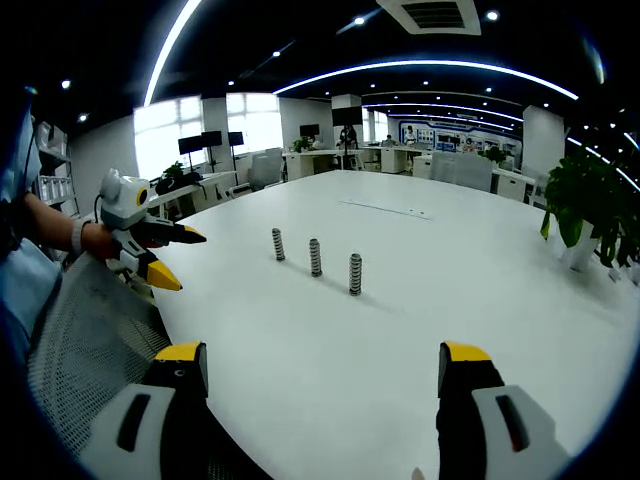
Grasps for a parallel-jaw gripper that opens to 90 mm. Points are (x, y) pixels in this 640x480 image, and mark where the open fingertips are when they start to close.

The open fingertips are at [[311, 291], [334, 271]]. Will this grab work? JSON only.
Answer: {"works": false, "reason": "misses"}

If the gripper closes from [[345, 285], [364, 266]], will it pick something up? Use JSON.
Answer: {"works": true}

